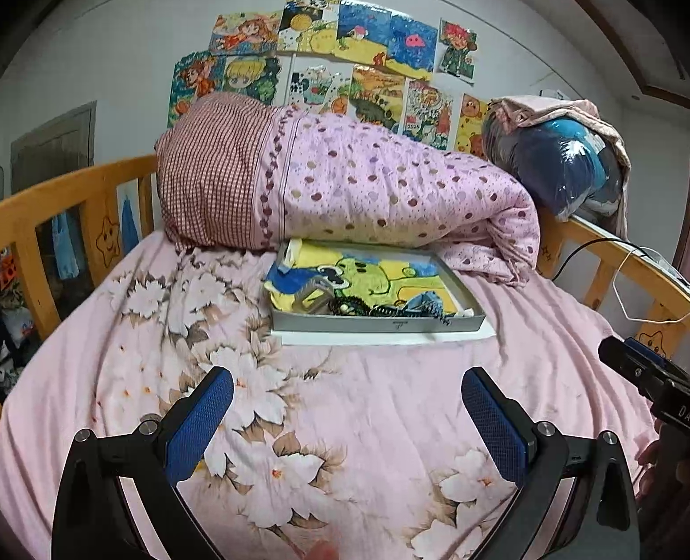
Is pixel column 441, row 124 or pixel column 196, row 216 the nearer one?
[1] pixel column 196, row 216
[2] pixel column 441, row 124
[1] pixel column 196, row 216
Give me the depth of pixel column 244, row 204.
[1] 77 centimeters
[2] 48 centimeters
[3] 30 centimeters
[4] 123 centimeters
[2] 48 centimeters
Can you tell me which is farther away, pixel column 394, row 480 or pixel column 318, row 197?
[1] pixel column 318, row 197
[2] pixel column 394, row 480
[1] pixel column 318, row 197
